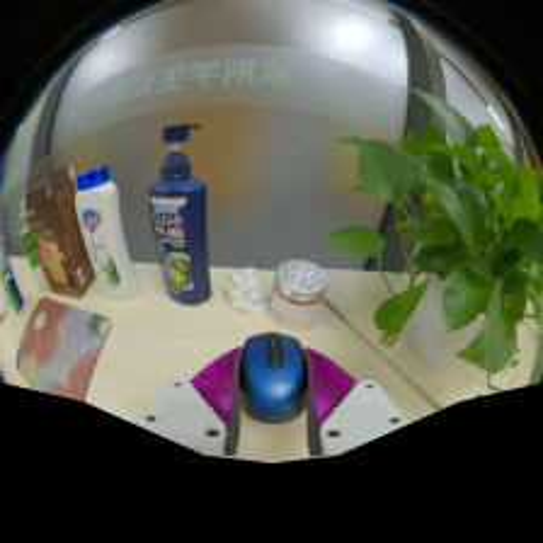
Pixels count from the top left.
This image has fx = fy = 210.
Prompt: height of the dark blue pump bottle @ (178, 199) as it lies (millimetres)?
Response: I'd say 230 mm.

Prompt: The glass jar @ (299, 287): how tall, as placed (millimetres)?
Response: It stands 71 mm high.

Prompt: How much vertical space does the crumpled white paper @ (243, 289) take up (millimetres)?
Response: It's 36 mm tall.

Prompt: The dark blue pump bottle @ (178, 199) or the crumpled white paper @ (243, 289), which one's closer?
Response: the dark blue pump bottle

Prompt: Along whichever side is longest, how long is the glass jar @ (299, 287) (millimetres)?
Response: Roughly 89 mm.

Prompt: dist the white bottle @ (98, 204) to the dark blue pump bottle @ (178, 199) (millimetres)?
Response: About 117 mm apart.

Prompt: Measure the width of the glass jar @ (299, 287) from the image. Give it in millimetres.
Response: 59 mm wide.

